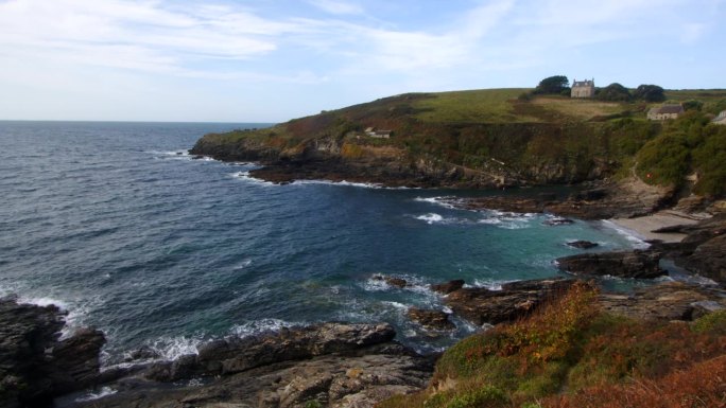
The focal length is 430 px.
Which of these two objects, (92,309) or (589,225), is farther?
(589,225)

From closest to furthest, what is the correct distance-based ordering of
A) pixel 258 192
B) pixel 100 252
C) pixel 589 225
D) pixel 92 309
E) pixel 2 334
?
pixel 2 334
pixel 92 309
pixel 100 252
pixel 589 225
pixel 258 192

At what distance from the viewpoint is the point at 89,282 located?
3981 cm

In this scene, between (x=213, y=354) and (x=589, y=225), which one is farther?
(x=589, y=225)

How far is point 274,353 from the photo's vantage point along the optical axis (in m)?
28.8

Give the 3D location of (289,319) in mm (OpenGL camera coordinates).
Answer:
(-5739, -9001, -33719)

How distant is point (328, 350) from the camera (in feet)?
95.1

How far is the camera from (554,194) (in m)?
72.9

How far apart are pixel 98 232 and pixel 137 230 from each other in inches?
169

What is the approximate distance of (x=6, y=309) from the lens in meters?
33.5

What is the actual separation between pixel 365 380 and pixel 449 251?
27864 mm

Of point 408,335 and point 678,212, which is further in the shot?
point 678,212

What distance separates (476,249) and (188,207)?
44.4m

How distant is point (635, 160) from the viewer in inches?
3051

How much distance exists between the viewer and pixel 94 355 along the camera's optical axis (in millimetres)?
29594

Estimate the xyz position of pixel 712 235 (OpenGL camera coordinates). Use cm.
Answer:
(3798, -346, -4706)

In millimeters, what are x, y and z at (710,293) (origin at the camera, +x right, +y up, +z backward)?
(28148, -7220, -35094)

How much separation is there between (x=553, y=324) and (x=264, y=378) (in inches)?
648

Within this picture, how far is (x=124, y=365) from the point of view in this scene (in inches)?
1127

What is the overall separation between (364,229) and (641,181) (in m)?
46.0

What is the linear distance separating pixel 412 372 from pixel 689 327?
44.2 feet

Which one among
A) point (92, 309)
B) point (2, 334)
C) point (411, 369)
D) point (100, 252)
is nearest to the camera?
point (411, 369)

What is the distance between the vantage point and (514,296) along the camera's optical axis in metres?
35.2
